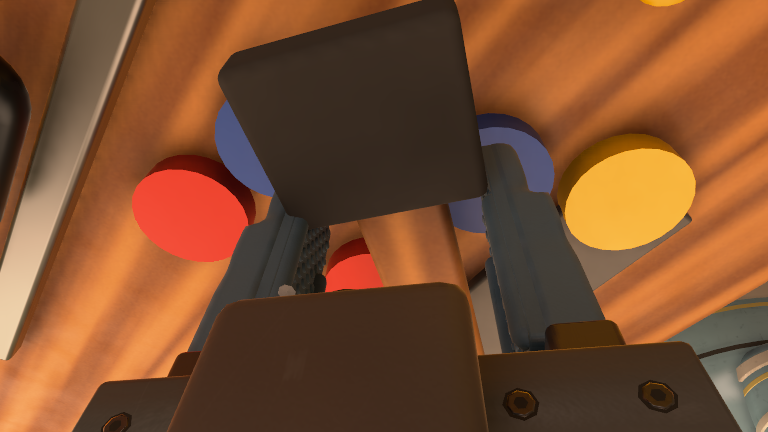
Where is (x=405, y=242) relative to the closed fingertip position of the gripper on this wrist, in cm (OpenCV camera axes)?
(0.2, 1.7, -0.2)

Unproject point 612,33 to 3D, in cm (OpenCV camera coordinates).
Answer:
(8.3, -6.6, 17.2)

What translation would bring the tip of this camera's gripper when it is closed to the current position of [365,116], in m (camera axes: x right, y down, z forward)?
(-0.010, -0.015, -0.048)

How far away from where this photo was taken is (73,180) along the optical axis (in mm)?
201

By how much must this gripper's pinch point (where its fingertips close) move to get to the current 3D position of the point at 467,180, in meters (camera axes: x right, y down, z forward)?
(0.016, -0.001, -0.037)

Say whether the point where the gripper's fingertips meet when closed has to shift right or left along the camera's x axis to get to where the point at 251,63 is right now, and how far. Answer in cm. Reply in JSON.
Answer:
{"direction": "left", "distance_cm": 3.5}

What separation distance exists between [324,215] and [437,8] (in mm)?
60

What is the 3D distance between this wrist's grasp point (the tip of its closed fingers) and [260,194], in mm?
88

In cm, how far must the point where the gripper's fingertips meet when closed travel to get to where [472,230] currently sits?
6.5

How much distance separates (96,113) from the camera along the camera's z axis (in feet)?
0.597

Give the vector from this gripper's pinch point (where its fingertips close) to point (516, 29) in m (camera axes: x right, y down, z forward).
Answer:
(0.043, -0.060, 0.014)

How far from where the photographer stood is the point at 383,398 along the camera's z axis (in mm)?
44

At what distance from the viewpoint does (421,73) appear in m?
0.103

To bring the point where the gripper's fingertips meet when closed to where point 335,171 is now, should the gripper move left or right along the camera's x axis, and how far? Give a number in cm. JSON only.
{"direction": "left", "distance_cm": 1.8}

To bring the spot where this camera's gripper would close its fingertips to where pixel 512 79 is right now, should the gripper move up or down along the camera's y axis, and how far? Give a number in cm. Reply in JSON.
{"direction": "up", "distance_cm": 4.5}

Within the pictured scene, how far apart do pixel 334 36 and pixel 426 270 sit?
8.9 cm

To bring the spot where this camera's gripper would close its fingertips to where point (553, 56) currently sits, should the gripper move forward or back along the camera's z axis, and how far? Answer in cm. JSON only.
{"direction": "forward", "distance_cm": 2.0}

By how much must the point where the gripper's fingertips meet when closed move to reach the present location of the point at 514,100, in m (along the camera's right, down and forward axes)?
(0.047, -0.038, 0.030)

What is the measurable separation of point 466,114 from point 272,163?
50 millimetres

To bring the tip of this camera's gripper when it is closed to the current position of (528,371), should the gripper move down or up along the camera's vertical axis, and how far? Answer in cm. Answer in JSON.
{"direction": "down", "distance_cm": 3.1}
